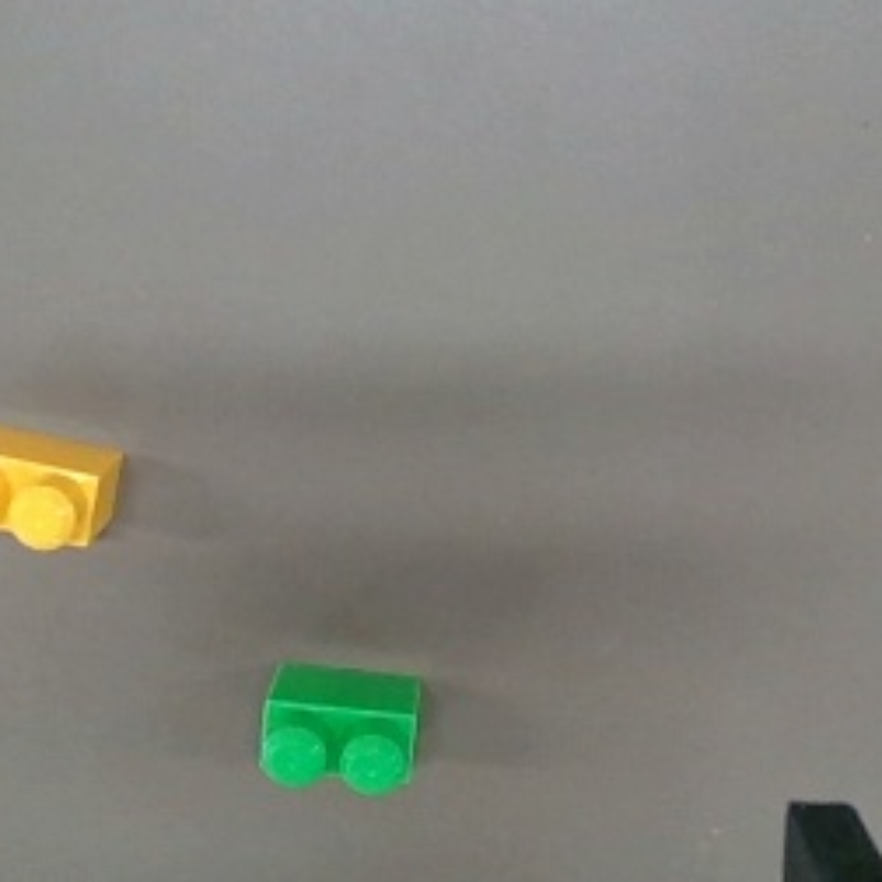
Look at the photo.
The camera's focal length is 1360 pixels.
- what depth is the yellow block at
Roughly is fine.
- 52 cm
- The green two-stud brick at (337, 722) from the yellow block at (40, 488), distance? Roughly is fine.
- 15 cm
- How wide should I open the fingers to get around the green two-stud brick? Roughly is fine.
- 6 cm
